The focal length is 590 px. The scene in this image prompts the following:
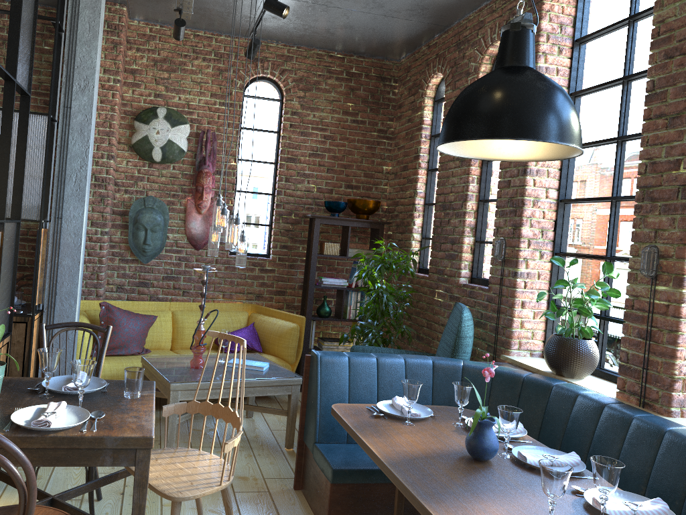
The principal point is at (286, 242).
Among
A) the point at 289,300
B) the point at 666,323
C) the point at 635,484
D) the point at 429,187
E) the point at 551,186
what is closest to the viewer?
the point at 635,484

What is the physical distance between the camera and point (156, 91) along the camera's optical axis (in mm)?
5521

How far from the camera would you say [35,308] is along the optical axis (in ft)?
12.2

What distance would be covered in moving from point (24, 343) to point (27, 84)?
5.23 feet

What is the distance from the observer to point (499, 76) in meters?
2.11

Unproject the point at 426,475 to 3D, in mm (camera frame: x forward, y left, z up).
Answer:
(2119, -503, -835)

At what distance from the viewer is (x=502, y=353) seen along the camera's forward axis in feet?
12.6

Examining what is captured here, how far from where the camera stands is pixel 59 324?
10.1ft

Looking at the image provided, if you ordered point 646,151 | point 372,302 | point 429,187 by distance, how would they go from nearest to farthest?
point 646,151
point 372,302
point 429,187

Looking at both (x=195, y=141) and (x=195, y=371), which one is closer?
(x=195, y=371)

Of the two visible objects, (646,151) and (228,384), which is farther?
(228,384)

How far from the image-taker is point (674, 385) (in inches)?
102

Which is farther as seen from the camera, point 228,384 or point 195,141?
point 195,141

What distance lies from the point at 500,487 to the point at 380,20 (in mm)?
3971

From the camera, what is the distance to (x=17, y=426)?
2.07m

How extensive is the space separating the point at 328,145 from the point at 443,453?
3.97 metres

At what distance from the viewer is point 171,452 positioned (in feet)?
8.80

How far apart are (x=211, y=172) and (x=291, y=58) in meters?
1.38

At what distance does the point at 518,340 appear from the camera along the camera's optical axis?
380 centimetres

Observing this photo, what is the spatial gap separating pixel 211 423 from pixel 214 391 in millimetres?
814

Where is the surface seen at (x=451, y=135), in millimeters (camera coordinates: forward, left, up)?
(2152, -600, 388)

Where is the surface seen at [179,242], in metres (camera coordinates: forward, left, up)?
(5.61, 1.02, 0.00)

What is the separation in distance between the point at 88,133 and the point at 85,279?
1594mm
